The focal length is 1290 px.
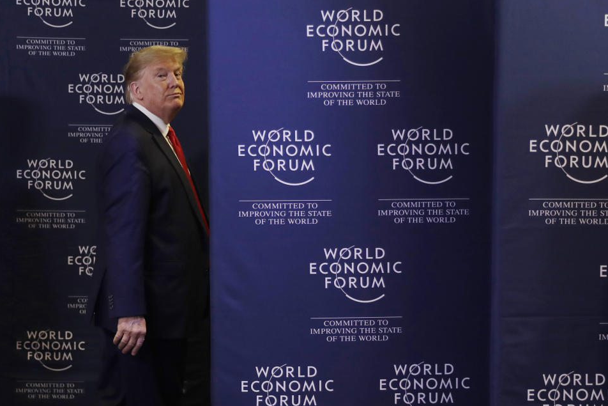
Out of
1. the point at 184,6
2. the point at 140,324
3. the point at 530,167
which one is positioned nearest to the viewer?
the point at 530,167

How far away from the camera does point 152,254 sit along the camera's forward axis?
4855 millimetres

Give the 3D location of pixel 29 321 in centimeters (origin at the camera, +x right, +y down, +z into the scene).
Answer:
(-141, 61, 662)

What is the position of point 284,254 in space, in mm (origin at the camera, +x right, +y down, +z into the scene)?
(-62, 165, 4125)

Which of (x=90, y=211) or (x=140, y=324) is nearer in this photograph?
(x=140, y=324)

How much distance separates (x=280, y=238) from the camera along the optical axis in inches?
162

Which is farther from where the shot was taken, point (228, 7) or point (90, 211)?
point (90, 211)

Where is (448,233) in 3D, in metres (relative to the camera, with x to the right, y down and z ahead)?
(0.47, 0.10, 4.18)

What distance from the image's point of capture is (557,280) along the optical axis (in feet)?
13.1

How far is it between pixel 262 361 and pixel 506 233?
0.88m

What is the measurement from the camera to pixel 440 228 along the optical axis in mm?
4176

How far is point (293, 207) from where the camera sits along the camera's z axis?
13.5 feet

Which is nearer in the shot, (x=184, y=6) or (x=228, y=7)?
(x=228, y=7)

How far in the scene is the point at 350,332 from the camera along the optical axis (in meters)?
4.18

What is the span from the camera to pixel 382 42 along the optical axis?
410 cm

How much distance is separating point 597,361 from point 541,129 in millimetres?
747

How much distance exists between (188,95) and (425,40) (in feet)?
8.71

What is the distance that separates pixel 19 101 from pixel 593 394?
3535 millimetres

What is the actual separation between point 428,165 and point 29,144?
9.66ft

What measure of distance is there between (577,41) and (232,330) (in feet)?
4.63

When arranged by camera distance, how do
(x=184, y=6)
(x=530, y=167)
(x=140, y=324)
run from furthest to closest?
(x=184, y=6)
(x=140, y=324)
(x=530, y=167)

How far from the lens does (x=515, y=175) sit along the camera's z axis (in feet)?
12.9

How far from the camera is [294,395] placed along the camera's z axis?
4.19 metres
